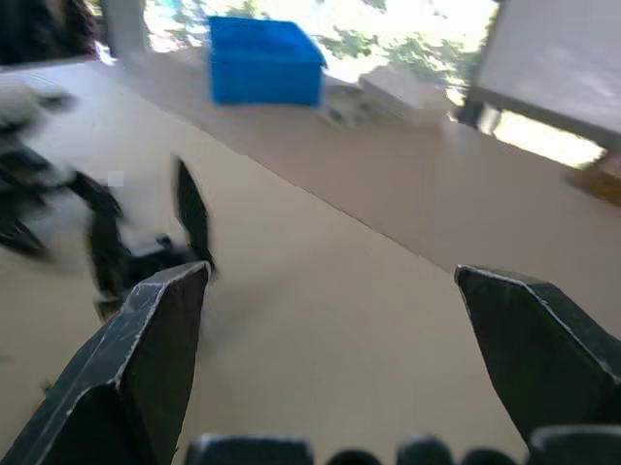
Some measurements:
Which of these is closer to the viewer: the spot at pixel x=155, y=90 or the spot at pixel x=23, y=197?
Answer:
The spot at pixel x=23, y=197, it seems.
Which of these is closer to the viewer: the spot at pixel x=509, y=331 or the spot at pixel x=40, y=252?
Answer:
The spot at pixel x=509, y=331, it seems.
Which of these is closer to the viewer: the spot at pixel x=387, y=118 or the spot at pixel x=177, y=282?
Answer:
The spot at pixel x=177, y=282, it seems.
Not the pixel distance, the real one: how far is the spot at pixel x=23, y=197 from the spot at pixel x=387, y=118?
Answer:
~531 mm
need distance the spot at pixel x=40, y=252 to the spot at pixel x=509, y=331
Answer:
I'd say 375 mm.
